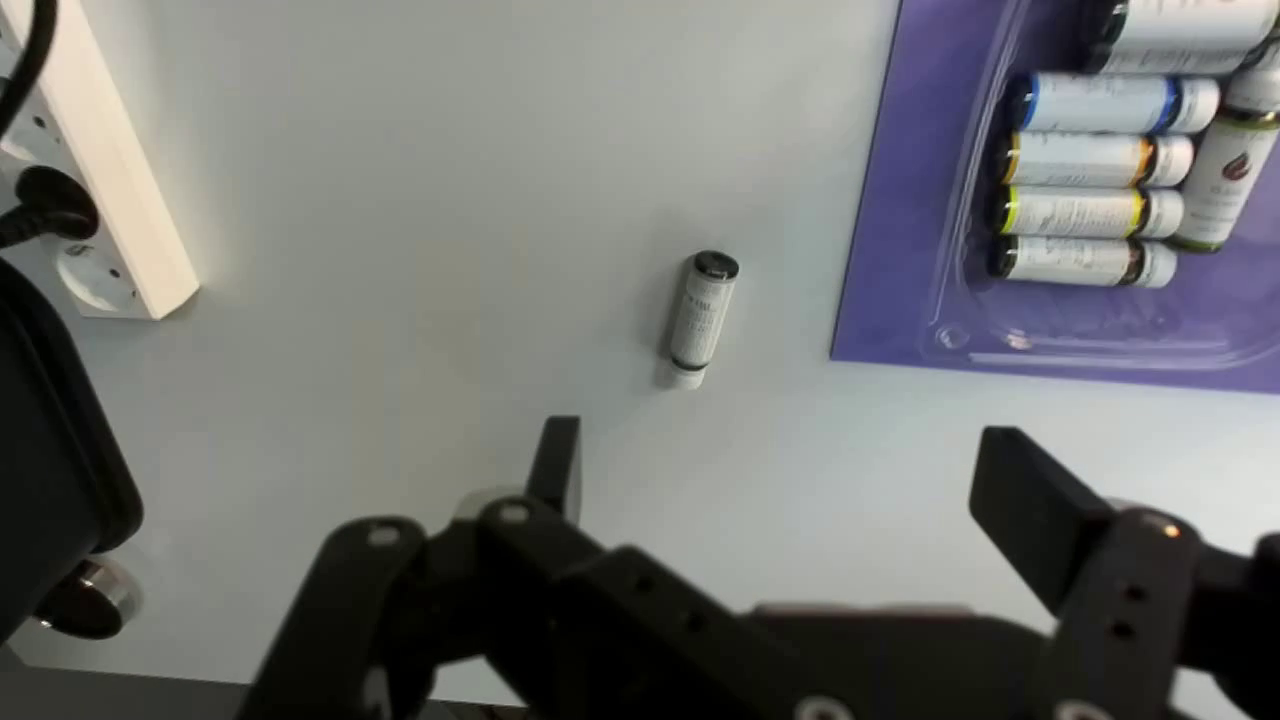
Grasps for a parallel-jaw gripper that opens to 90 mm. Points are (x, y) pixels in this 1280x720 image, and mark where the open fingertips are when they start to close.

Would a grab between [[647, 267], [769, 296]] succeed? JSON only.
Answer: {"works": true}

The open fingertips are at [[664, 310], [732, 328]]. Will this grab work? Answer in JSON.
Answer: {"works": true}

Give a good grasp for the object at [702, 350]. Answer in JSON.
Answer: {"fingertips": [[657, 314], [736, 331]]}

